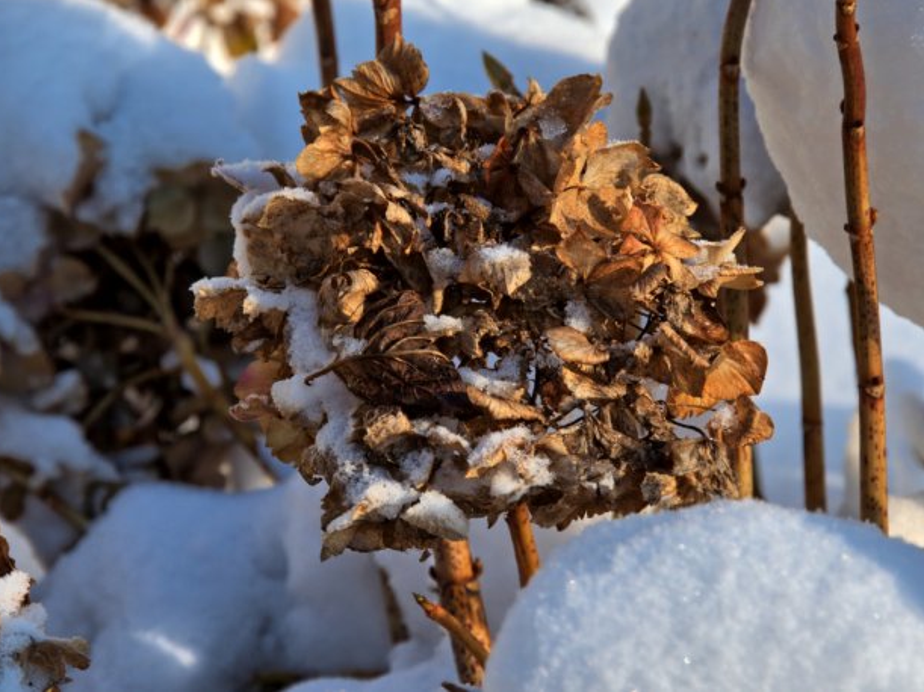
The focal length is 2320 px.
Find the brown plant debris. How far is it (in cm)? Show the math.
Position in the image: (481, 313)
Edges: (236, 218), (767, 426)
Span in the image = sqrt((767 - 236)^2 + (426 - 218)^2) = 570 px
True span ≈ 15.3 cm
Depth = focal length * true span / span in the image = 2320 * 15.3 / 570 = 62.3 cm
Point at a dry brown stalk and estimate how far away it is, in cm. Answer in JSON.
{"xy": [861, 245], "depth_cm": 67.0}
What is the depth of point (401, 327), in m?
0.610
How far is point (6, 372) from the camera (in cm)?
99.8
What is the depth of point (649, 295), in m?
0.620
